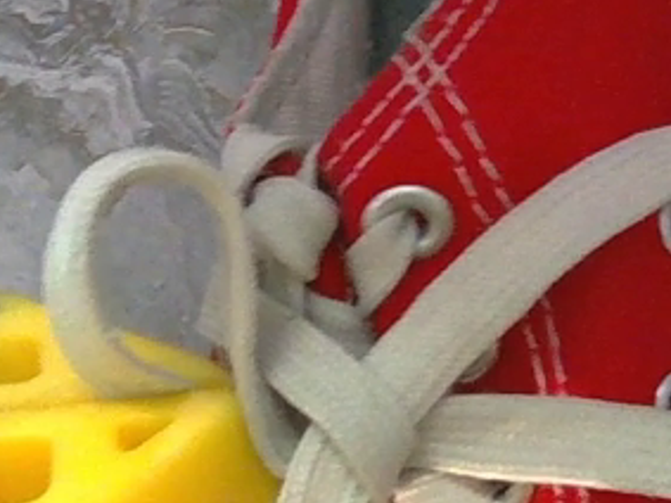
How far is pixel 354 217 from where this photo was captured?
0.330ft

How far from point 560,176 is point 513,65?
13 mm

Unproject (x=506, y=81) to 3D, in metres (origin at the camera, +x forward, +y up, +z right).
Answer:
(0.097, 0.018, 0.018)

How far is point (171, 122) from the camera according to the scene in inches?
7.70

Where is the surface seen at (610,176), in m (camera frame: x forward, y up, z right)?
(0.098, 0.008, 0.029)

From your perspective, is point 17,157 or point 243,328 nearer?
point 243,328

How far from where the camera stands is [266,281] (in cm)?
10.1

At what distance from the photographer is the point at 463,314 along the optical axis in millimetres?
96

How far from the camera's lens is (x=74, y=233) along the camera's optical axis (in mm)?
89

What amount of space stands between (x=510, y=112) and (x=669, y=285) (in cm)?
2.6

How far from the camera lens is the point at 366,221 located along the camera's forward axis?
100mm

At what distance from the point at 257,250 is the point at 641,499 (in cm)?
4.9

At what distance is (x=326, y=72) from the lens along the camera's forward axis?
11.5 centimetres

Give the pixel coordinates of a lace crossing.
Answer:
[375, 404]

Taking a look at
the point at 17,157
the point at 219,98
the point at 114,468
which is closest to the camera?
the point at 114,468

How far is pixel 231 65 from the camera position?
190mm

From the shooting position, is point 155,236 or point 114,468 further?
point 155,236
